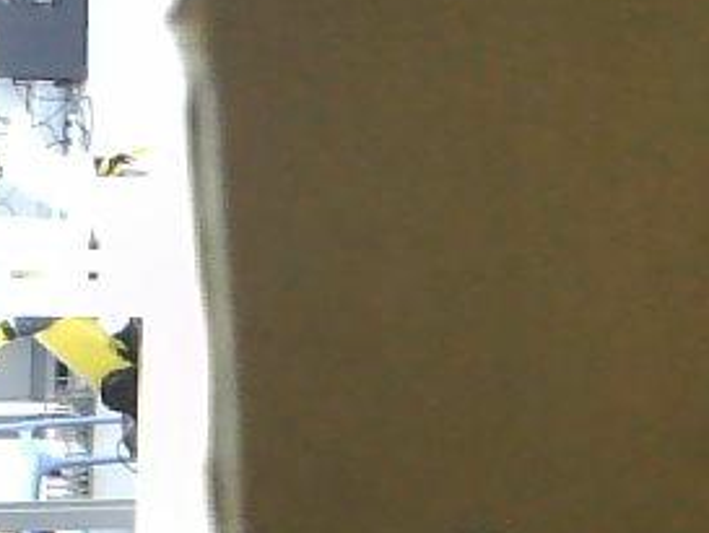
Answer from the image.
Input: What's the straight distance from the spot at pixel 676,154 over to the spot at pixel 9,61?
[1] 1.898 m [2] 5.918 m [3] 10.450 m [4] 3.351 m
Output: 2
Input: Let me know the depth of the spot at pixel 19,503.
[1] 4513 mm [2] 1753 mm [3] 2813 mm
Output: 3
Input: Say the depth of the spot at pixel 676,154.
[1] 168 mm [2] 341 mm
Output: 1
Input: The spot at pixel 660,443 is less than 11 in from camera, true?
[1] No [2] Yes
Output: 2
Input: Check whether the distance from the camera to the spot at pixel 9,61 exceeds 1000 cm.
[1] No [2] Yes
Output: 1
